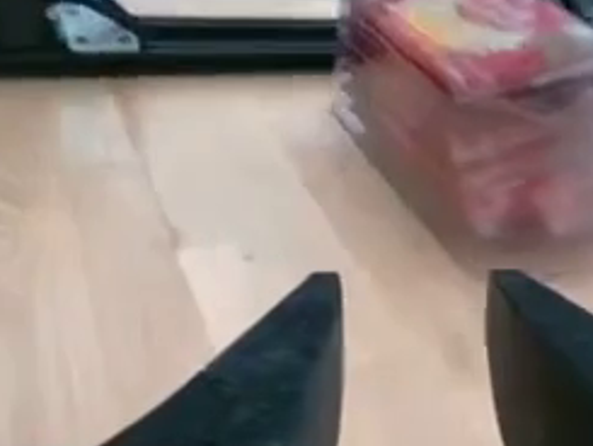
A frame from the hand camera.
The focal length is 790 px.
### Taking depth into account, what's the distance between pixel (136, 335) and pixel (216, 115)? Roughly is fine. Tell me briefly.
About 22 centimetres.

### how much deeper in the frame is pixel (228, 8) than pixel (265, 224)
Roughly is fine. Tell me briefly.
26 centimetres behind.

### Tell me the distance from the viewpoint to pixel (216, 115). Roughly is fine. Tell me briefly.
I'd say 54 centimetres.

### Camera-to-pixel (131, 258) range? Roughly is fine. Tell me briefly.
Somewhere near 40 centimetres.

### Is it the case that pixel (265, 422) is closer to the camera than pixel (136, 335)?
Yes.

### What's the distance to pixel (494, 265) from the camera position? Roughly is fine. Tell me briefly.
I'd estimate 43 centimetres.

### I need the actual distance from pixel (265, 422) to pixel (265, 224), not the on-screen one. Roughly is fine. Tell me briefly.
Roughly 38 centimetres.

